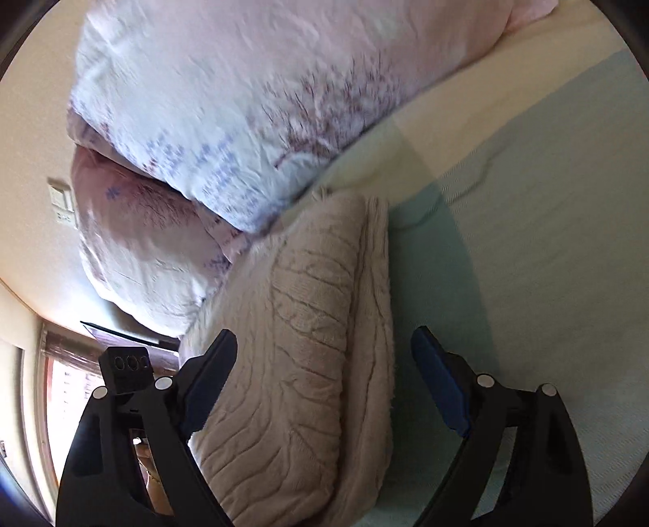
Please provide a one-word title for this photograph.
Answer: Bedding
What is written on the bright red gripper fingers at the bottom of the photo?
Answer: The gripper fingers are black, not red.
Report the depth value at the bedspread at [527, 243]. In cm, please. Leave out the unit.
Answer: 8.8
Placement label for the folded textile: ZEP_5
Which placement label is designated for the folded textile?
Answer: ZEP_5
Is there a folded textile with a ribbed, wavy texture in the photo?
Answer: Yes, a folded textile with such a texture is visible.
